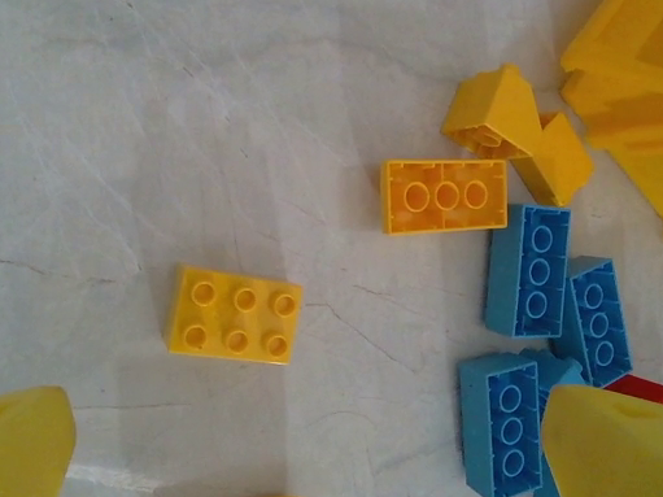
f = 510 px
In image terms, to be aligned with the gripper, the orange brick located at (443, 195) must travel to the left.
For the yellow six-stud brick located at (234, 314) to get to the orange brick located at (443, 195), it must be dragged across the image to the right.
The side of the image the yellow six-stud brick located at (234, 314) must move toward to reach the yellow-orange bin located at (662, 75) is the right.
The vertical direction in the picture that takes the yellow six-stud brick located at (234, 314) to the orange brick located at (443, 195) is up.
